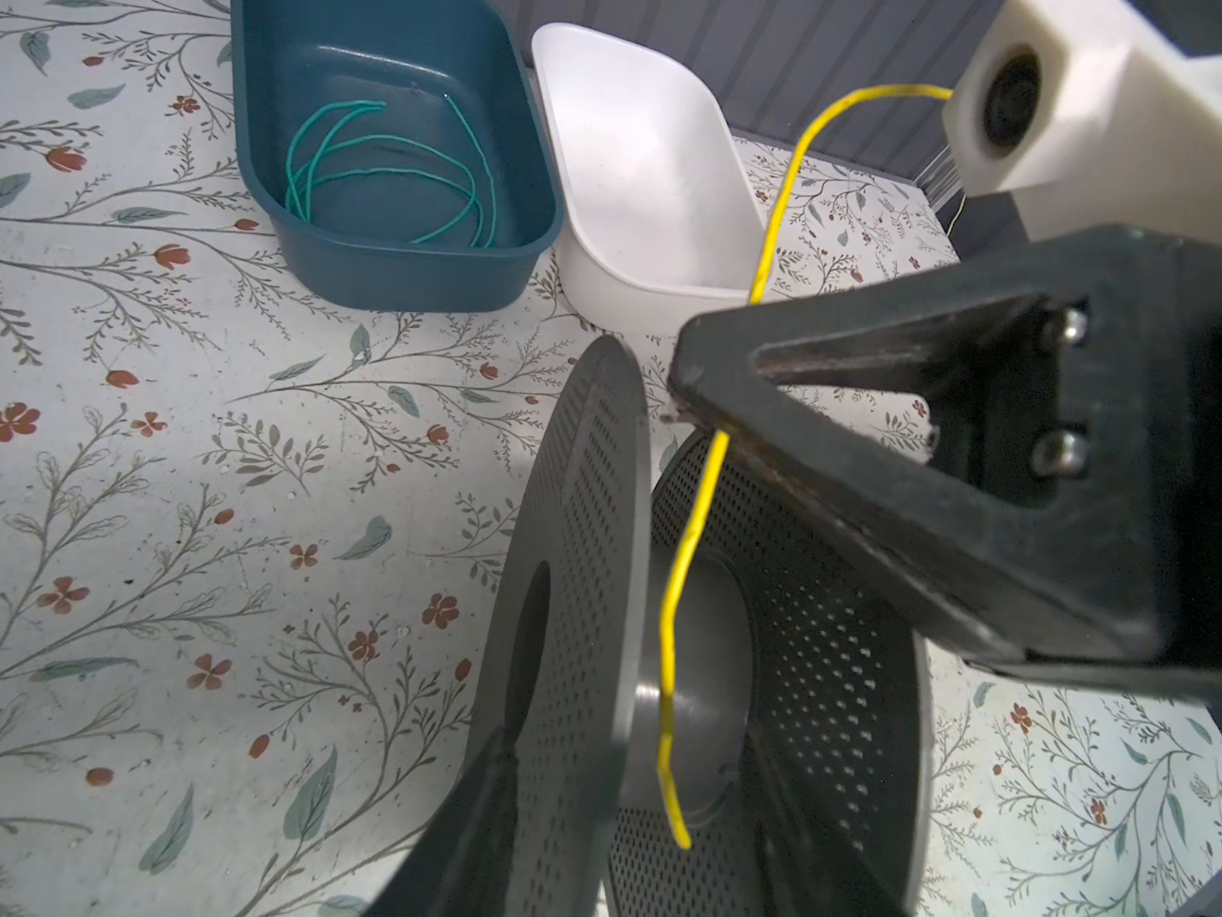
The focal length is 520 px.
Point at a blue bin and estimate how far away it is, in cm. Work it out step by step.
Pixel: (405, 269)
Edge pixels: (237, 156), (553, 156)
Size in the image = 553 - 237 = 316 px
Real size ≈ 16.8 cm
Depth = focal length · real size / size in the image = 520 · 16.8 / 316 = 27.6 cm
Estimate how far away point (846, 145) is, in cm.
66.9
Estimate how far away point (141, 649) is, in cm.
21.1
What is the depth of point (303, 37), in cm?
35.8
